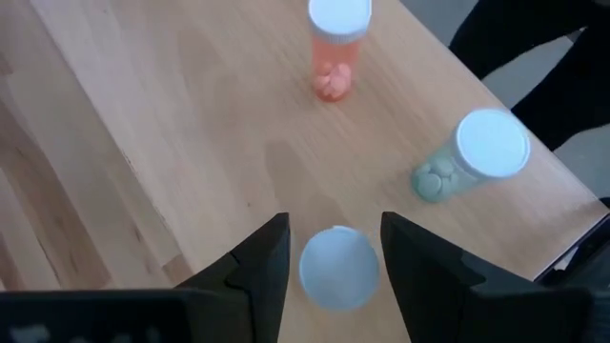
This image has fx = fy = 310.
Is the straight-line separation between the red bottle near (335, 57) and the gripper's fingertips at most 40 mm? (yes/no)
No.
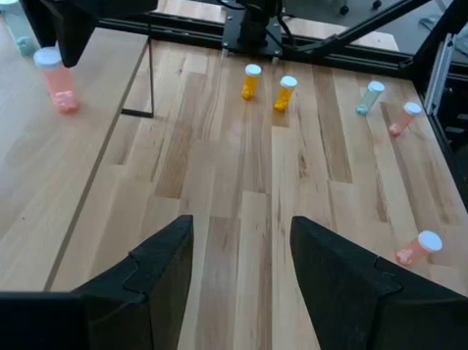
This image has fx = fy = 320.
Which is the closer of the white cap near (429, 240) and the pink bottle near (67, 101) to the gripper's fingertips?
pink bottle
